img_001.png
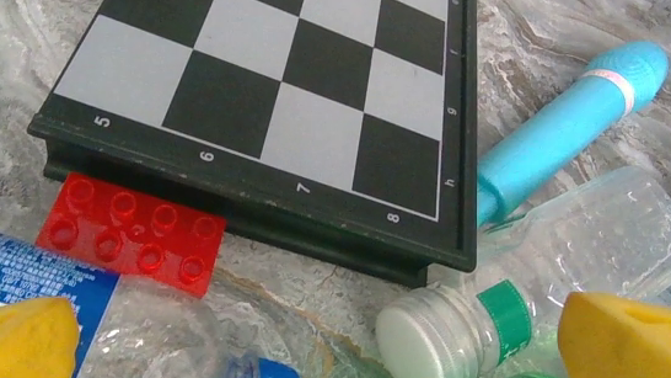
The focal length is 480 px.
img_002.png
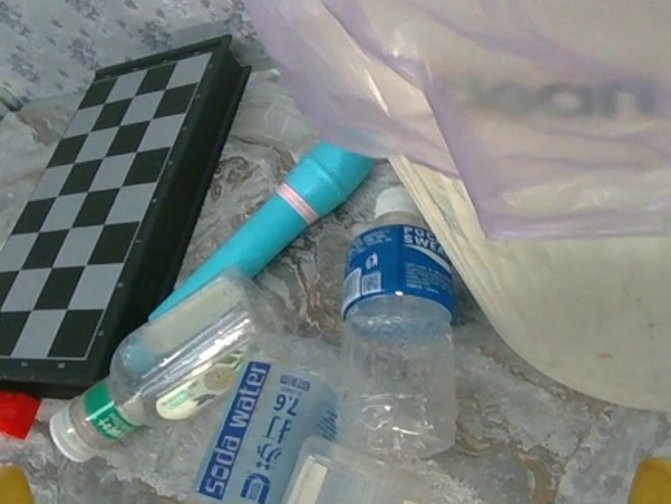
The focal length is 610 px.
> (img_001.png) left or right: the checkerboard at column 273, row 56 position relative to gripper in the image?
left
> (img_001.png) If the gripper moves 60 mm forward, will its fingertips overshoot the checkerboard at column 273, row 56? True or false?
False.
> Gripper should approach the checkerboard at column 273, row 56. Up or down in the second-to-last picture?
up
